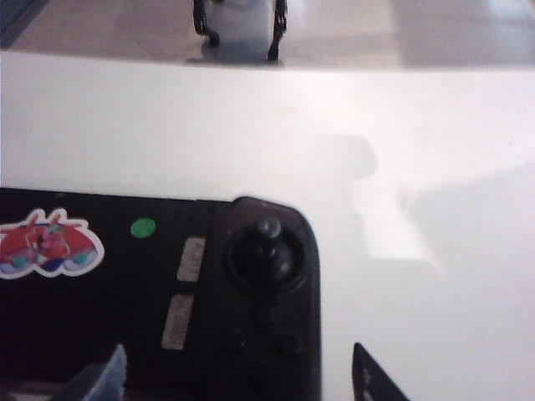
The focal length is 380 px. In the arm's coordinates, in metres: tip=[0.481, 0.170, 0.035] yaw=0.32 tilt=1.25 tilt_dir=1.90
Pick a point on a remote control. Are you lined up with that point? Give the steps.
Remote control: pixel (192, 292)
Spot straight below the gripper: (243, 379)
Error right in the image ≈ -0.022 m
Error up in the image ≈ 0.030 m
Image right, in the arm's axes = (cos(yaw), sin(yaw)) = (cos(0.32), sin(0.32)) = (0.949, 0.315)
Image up, in the arm's axes = (-sin(yaw), cos(yaw)) = (-0.315, 0.949)
Move = error right × image right + error up × image up = -0.022 × (0.949, 0.315) + 0.030 × (-0.315, 0.949) = (-0.030, 0.022) m
Target = tip + move = (0.481, 0.170) + (-0.030, 0.022) = (0.451, 0.192) m
Length of the move = √((-0.030)² + 0.022²) = 0.037 m
Lined up (within 0.02 m)? 0.037 ≥ 0.02, so no
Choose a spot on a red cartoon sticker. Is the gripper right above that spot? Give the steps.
Red cartoon sticker: pixel (46, 241)
Spot straight below the gripper: (243, 379)
Error right in the image ≈ -0.085 m
Error up in the image ≈ 0.051 m
Image right, in the arm's axes = (cos(yaw), sin(yaw)) = (cos(0.32), sin(0.32)) = (0.949, 0.315)
Image up, in the arm's axes = (-sin(yaw), cos(yaw)) = (-0.315, 0.949)
Move = error right × image right + error up × image up = -0.085 × (0.949, 0.315) + 0.051 × (-0.315, 0.949) = (-0.097, 0.022) m
Target = tip + move = (0.481, 0.170) + (-0.097, 0.022) = (0.384, 0.192) m
Length of the move = √((-0.097)² + 0.022²) = 0.099 m
Lined up (within 0.02 m)? 0.099 ≥ 0.02, so no
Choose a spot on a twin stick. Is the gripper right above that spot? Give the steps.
Twin stick: pixel (268, 227)
Spot straight below the gripper: (243, 379)
Error right in the image ≈ 0.006 m
Error up in the image ≈ 0.052 m
Image right, in the arm's axes = (cos(yaw), sin(yaw)) = (cos(0.32), sin(0.32)) = (0.949, 0.315)
Image up, in the arm's axes = (-sin(yaw), cos(yaw)) = (-0.315, 0.949)
Move = error right × image right + error up × image up = 0.006 × (0.949, 0.315) + 0.052 × (-0.315, 0.949) = (-0.011, 0.051) m
Target = tip + move = (0.481, 0.170) + (-0.011, 0.051) = (0.470, 0.221) m
Length of the move = √((-0.011)² + 0.051²) = 0.052 m
Lined up (within 0.02 m)? 0.052 ≥ 0.02, so no
